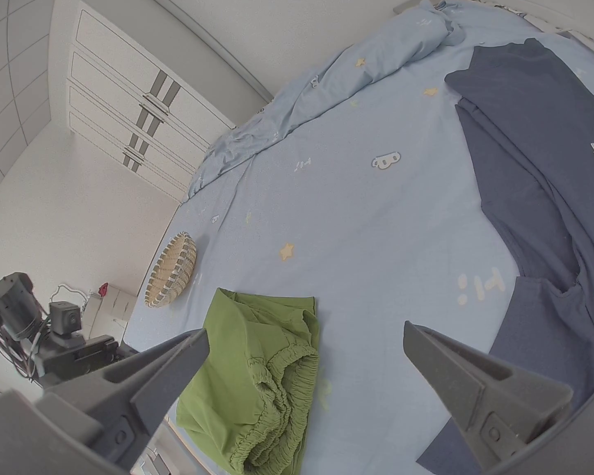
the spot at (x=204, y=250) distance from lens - 66.0 cm.
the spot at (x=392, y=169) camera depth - 31.6 cm.
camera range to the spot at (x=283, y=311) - 30.4 cm.
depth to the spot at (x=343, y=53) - 58.9 cm.
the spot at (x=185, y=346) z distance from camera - 7.3 cm.
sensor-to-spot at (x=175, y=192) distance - 228.1 cm.
